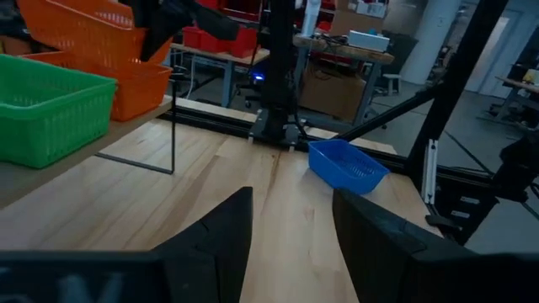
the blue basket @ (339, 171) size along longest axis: 0.18 m
